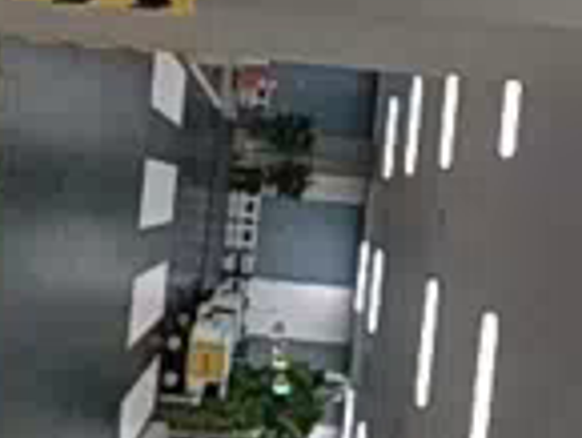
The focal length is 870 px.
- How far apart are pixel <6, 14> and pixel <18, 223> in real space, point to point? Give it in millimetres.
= 1325
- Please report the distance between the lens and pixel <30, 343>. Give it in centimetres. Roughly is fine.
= 387
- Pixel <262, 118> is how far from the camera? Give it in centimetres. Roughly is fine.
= 1254
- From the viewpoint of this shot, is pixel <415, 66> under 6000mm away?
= Yes.
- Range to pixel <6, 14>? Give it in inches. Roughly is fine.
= 93
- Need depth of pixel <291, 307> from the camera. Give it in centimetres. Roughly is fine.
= 1233
